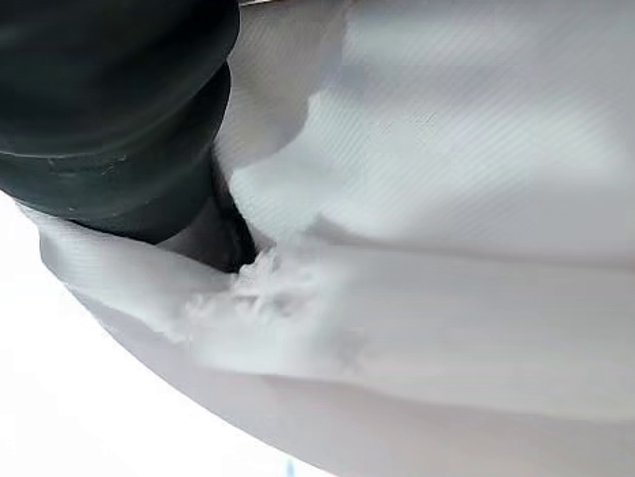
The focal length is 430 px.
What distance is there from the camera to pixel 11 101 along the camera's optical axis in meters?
0.06

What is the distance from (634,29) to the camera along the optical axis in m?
0.08

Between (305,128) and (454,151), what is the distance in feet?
0.08

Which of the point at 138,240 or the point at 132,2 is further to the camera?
the point at 138,240

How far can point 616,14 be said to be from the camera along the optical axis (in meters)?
0.08

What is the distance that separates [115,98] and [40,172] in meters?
0.02

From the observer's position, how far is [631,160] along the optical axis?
0.08m

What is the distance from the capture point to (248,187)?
0.08 meters

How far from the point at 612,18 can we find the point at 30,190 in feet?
0.33

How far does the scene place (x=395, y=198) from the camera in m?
0.08

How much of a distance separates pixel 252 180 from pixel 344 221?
1.9cm

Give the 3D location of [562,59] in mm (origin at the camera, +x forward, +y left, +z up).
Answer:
(78, -41, 30)

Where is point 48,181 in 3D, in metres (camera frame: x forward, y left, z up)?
(0.061, 0.042, 0.009)

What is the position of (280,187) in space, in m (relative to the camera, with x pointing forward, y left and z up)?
(0.079, 0.007, 0.010)

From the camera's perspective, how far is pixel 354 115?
0.239 feet

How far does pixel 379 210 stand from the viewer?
3.03 inches

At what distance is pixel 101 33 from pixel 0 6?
1.1 cm

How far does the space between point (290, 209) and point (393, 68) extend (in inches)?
1.14

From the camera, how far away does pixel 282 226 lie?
81mm
